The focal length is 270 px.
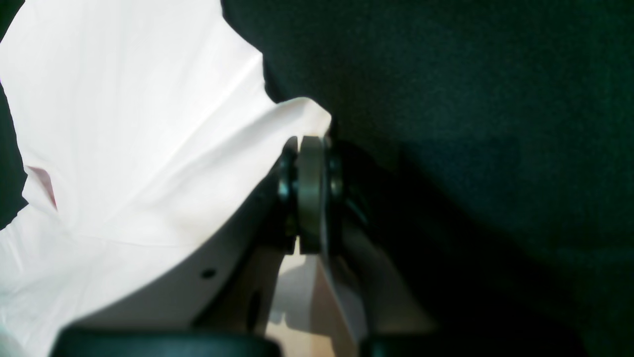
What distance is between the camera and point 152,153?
15.5cm

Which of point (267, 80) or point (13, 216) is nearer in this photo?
point (267, 80)

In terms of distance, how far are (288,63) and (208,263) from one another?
0.314 feet

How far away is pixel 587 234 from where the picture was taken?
4.00 inches

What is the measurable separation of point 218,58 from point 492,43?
118 millimetres

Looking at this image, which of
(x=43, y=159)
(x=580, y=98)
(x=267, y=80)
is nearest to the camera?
(x=580, y=98)

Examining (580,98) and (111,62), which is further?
(111,62)

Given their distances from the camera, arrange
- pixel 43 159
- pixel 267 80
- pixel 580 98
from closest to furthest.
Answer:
1. pixel 580 98
2. pixel 267 80
3. pixel 43 159

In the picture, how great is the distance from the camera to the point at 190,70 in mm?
139

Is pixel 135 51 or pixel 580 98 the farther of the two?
pixel 135 51

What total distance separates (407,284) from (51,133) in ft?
0.795

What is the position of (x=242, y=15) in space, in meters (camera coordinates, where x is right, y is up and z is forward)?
(-0.035, 0.076, 0.125)

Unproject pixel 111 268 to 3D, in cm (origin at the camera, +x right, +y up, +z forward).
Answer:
(-13.6, -5.9, 17.8)

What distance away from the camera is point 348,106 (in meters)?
0.119

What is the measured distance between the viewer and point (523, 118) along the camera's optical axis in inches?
3.95

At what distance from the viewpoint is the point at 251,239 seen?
0.068 m

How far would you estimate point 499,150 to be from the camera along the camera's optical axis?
10.5 cm

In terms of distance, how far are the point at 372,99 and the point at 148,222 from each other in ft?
0.472

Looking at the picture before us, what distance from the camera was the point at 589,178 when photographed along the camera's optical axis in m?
0.098

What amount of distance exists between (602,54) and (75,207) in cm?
28.1

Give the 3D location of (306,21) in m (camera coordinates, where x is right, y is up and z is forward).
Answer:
(-0.005, 0.068, 0.117)

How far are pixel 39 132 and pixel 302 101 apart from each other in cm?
19.5

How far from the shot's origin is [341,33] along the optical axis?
114 millimetres
